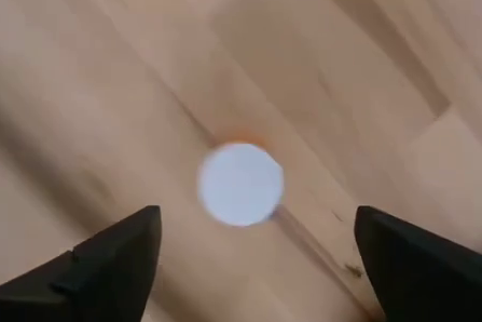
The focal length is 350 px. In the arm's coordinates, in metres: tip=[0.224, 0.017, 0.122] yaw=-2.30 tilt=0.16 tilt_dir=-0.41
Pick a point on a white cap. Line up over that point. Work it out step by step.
White cap: pixel (239, 173)
Going straight down, the gripper lands at: (256, 165)
Error right in the picture ≈ -0.009 m
Error up in the picture ≈ -0.005 m
Picture right, in the arm's axes = (cos(yaw), sin(yaw)) = (cos(-2.30), sin(-2.30)) = (-0.666, -0.746)
Picture up, in the arm's axes = (-sin(yaw), cos(yaw)) = (0.746, -0.666)
Move = error right × picture right + error up × picture up = -0.009 × (-0.666, -0.746) + (-0.005) × (0.746, -0.666) = (0.002, 0.010) m
Goal = tip + move = (0.224, 0.017) + (0.002, 0.010) = (0.226, 0.027) m
Length of the move = √(0.002² + 0.010²) = 0.010 m
Already lined up (within 0.02 m)? 0.010 < 0.02, so yes
